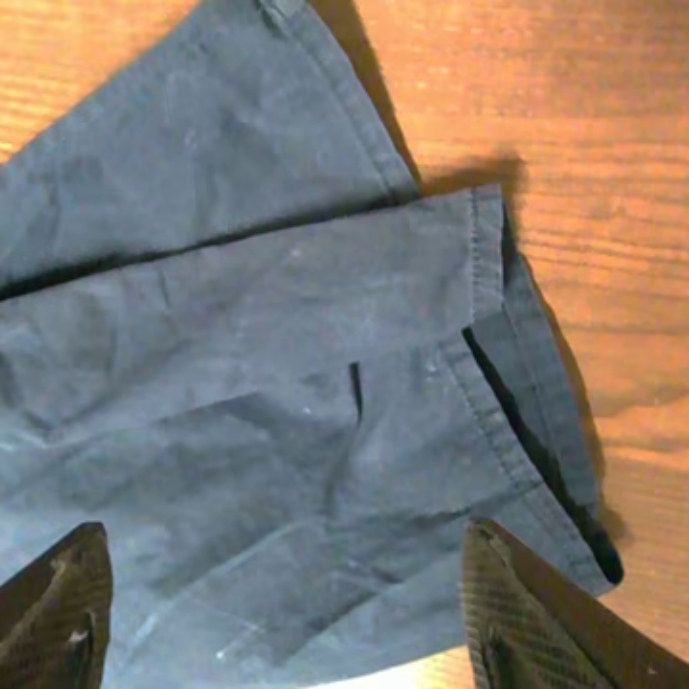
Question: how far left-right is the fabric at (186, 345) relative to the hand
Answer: 45 millimeters left.

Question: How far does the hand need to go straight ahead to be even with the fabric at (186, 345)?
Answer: Approximately 190 millimeters.

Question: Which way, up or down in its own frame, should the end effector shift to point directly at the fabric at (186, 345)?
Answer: Down.

